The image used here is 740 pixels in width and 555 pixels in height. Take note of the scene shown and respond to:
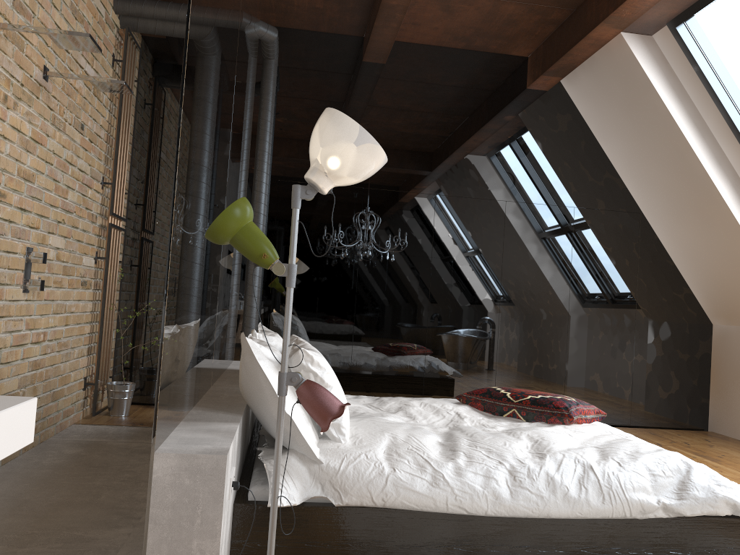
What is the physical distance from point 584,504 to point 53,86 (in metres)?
3.49

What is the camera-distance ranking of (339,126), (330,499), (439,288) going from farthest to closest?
(439,288)
(330,499)
(339,126)

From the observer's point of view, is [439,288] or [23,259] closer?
[23,259]

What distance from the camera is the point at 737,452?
16.6ft

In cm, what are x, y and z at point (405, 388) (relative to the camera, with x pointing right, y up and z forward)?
(31, -99, 570)

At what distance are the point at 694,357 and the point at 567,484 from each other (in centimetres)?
421

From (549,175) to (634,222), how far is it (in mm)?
935

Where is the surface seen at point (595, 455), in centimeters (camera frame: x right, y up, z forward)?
(98, -77, 277)

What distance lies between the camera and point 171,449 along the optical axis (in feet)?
6.22

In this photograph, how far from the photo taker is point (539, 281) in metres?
5.90

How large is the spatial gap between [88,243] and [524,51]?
407 cm

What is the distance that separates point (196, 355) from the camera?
103 inches

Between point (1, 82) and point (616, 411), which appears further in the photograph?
point (616, 411)

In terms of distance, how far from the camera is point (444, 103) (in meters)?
5.84

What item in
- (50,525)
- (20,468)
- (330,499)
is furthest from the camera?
(20,468)

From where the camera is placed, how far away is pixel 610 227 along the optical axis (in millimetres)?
6005

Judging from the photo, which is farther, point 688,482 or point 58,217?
point 58,217

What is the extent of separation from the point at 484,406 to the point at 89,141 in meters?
3.15

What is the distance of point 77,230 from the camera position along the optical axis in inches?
168

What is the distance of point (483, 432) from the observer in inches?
118

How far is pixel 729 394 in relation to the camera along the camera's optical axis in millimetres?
5811

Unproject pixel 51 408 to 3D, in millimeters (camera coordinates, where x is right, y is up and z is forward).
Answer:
(-1981, -816, 3988)

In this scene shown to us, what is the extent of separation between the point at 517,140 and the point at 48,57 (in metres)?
3.93
